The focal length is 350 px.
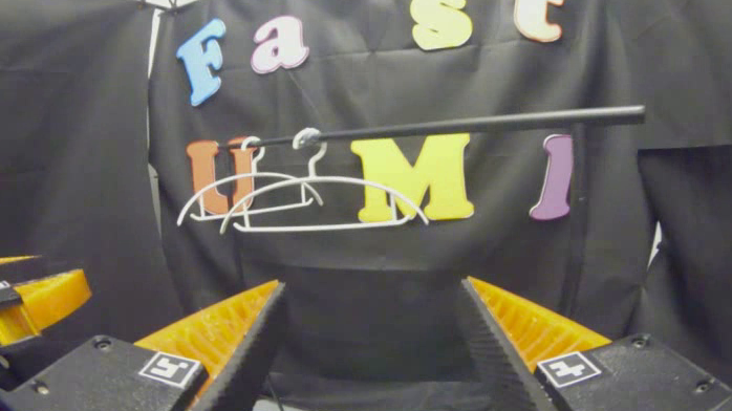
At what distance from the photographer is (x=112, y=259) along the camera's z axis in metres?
0.907

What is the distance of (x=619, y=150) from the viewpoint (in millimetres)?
759

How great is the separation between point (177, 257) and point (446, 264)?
952 mm

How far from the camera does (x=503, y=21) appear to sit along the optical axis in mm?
774

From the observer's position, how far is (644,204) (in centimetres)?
76.1

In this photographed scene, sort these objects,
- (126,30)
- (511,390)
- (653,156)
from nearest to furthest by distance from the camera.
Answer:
(511,390) → (653,156) → (126,30)

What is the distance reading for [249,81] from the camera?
3.187ft

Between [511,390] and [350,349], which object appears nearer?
[511,390]

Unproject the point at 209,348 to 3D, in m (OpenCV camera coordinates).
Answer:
(-0.053, 0.059, 0.099)

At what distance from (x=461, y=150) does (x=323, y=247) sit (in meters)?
0.519

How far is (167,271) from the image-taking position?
1089 millimetres

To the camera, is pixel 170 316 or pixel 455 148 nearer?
pixel 455 148

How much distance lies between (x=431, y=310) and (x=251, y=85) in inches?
38.91

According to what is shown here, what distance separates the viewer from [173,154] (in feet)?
3.506

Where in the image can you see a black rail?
(453, 126)

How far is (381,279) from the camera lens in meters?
1.002

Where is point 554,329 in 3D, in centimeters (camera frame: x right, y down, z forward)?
(6.6, 5.3, 9.9)

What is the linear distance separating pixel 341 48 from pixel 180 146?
689 mm
